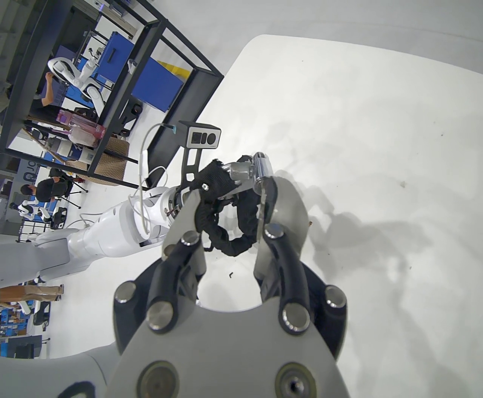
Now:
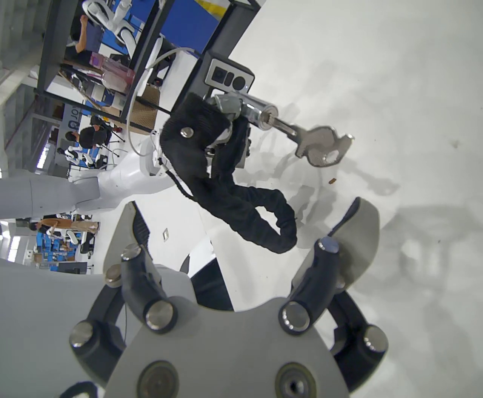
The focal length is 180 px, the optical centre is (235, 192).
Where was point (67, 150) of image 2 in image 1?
[21, 204]
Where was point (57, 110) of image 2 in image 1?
[12, 162]
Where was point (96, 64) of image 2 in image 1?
[63, 121]
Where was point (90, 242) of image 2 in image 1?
[45, 311]
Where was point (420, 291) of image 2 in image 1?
[401, 313]
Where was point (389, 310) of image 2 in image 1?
[379, 336]
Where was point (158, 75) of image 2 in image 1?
[125, 127]
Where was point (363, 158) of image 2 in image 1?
[327, 200]
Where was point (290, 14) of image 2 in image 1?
[249, 84]
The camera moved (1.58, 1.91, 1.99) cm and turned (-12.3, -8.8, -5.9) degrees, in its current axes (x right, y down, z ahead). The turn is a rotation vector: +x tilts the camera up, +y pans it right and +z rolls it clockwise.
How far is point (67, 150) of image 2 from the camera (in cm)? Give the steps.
In image 1: (21, 204)
Lens distortion: too large to triangulate
Depth by eye ≈ 450.3 cm
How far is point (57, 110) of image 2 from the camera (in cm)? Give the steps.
In image 1: (12, 162)
Lens distortion: too large to triangulate
Depth by eye ≈ 464.9 cm
